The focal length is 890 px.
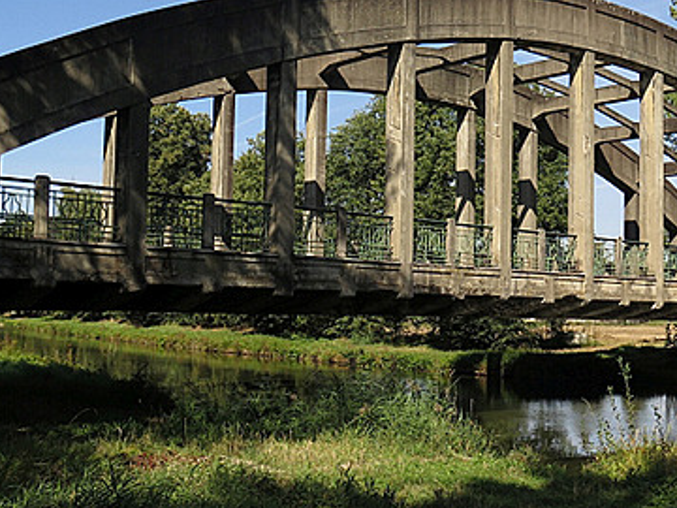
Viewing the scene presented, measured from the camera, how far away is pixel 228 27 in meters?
14.7

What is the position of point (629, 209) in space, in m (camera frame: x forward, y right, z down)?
(29.59, 9.75, -1.48)

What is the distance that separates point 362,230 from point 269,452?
6219mm

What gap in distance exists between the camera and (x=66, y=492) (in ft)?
25.4

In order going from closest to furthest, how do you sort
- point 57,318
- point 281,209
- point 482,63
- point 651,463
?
point 651,463 → point 281,209 → point 482,63 → point 57,318

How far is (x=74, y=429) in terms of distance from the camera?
39.2ft

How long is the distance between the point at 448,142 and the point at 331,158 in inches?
300

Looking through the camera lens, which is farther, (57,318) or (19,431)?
(57,318)

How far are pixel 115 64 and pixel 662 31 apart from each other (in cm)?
1379

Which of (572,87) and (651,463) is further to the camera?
(572,87)

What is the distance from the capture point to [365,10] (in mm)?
16412

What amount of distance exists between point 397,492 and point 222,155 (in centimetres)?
1274

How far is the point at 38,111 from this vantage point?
1276 cm

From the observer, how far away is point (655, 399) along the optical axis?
83.3 feet

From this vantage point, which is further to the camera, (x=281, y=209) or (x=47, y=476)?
(x=281, y=209)

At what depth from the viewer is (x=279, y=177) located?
15033 mm

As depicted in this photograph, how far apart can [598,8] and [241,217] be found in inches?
392

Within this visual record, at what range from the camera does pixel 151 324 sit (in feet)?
150

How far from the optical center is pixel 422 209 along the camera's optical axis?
133 feet

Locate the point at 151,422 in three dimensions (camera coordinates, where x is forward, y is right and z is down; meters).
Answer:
(13.28, -2.75, 2.48)

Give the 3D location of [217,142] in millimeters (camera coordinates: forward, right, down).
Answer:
(21150, -2861, -2646)

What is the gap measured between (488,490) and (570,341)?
27.2 m

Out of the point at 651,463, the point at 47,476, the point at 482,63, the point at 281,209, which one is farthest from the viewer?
the point at 482,63
